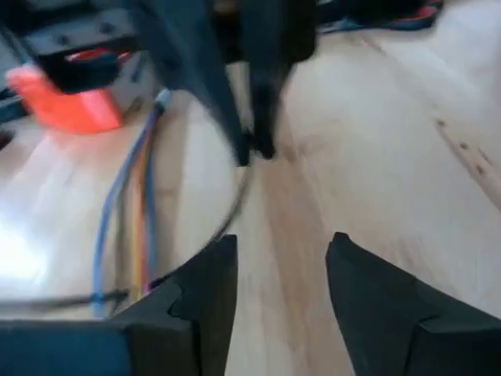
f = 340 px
Is 7 inches more than the distance from the fingertips to the dark thin strip at (225, 226)? Reply YES or NO. Answer: YES
